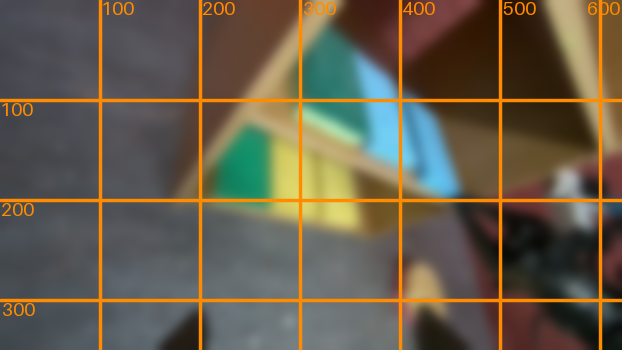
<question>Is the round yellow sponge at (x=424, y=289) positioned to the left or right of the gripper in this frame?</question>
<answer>Right.</answer>
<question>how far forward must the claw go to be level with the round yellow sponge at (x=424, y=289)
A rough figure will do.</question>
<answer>0.26 m.</answer>
